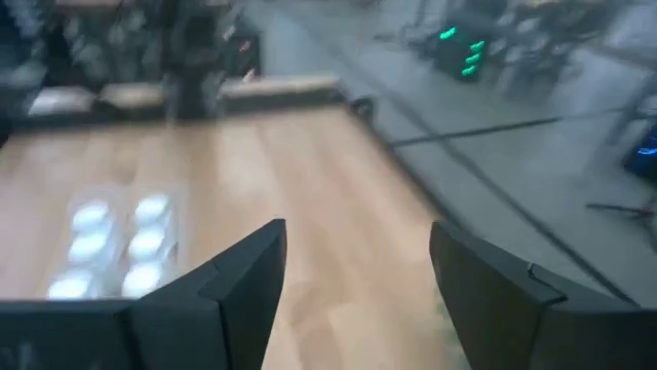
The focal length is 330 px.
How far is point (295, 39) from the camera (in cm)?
420.2
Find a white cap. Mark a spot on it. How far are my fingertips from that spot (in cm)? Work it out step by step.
Where the fingertips would meet: pixel (359, 239), depth ≈ 10.9 cm
White cap: pixel (145, 275), depth ≈ 35.6 cm
Forward = object depth - fingertip depth = 35.6 - 10.9 = 24.7 cm
Right of the fingertips ≈ -20.7 cm
Down from the fingertips ≈ 8.3 cm
Straight-line distance = sqrt(forward^2 + right^2 + down^2) = sqrt(24.7^2 + (-20.7)^2 + 8.3^2) = 33.3 cm
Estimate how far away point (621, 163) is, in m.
2.486
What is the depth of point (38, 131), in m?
0.688
